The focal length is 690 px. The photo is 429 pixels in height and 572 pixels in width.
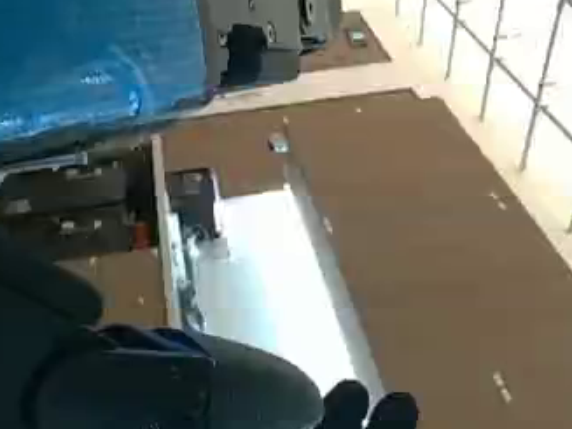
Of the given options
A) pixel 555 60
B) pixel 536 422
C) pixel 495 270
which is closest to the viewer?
pixel 536 422

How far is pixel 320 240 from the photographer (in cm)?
310.3

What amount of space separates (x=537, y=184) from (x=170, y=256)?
190.0 cm

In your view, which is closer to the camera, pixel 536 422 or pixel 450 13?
pixel 536 422

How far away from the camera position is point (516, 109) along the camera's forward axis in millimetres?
3978

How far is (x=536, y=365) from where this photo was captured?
8.389 feet

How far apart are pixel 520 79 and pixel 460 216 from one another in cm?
115.7

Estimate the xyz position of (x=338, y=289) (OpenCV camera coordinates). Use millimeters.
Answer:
(215, 318, 2898)

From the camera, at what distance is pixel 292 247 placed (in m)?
3.25

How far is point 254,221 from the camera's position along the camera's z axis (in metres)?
3.38

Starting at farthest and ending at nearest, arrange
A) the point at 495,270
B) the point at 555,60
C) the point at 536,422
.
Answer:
1. the point at 555,60
2. the point at 495,270
3. the point at 536,422

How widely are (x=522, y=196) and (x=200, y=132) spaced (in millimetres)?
1709

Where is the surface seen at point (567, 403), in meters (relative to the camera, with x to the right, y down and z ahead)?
(0.974, 0.659, 2.430)

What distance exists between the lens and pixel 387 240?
9.982 ft

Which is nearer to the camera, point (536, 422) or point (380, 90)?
point (536, 422)

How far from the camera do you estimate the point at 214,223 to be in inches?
128.95

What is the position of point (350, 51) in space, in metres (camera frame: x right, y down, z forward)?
(0.405, -1.040, 4.535)

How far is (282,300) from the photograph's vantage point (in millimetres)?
3024

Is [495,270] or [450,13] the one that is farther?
[450,13]

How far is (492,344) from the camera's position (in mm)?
2624

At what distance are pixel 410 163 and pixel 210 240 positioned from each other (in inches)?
41.36

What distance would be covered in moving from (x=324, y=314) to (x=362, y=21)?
8.479 ft

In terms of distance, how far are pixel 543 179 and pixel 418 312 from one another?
131.4 cm
